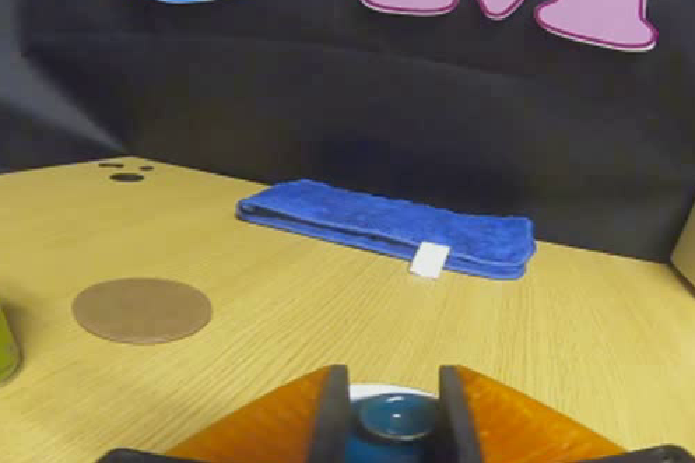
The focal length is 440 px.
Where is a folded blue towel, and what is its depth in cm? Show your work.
Location: (392, 228)
Opposite edges: (236, 206), (531, 257)
Size in pixels = sqrt((531 - 236)^2 + (257 - 206)^2) = 299 px
Physical size: about 36.2 cm
Distance = focal length * physical size / size in pixels = 440 * 36.2 / 299 = 53.3 cm
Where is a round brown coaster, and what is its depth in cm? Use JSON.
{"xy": [141, 309], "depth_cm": 26.1}
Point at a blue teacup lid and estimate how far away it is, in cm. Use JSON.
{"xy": [395, 417], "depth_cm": 13.2}
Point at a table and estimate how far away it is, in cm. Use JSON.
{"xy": [615, 365], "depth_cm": 29.7}
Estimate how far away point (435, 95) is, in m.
0.57
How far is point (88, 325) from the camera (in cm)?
22.7
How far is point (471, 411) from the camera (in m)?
0.11
